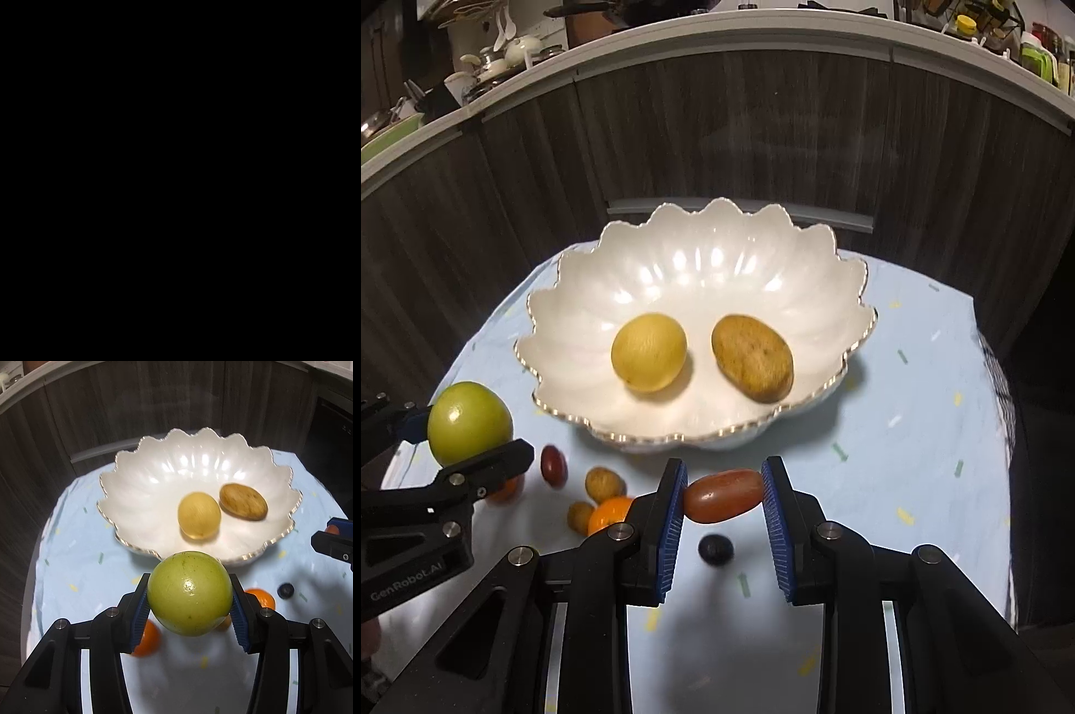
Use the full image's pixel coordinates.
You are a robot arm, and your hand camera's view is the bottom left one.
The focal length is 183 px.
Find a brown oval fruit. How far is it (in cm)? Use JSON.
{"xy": [243, 501], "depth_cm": 24.1}
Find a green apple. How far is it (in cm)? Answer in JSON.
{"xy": [190, 592], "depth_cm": 8.0}
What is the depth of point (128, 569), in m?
0.221
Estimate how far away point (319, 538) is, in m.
0.122
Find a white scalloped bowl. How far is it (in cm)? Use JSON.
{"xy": [250, 469], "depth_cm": 30.0}
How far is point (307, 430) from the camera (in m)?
0.578
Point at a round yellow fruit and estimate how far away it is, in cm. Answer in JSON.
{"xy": [199, 514], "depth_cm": 20.7}
